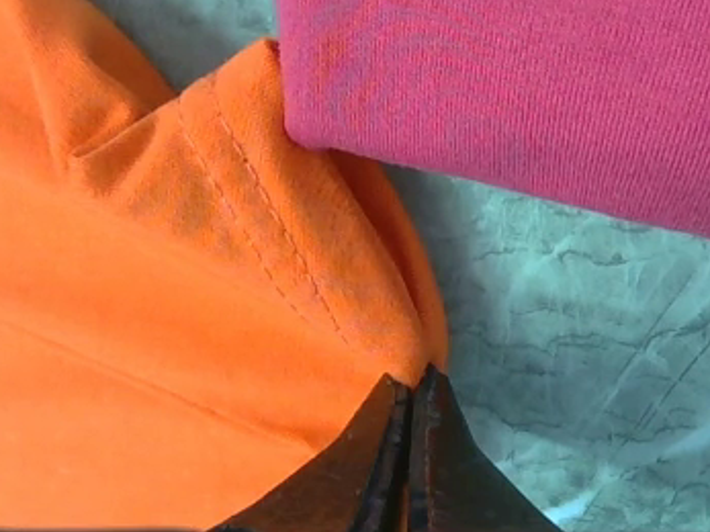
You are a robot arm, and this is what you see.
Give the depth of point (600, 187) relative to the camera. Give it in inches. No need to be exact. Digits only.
4
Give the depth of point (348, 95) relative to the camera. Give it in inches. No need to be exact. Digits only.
4
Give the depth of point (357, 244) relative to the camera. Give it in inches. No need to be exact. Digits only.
5
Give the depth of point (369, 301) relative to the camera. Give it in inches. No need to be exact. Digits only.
5
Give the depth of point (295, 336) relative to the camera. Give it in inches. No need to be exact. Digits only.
6
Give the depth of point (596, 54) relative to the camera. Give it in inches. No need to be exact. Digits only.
4
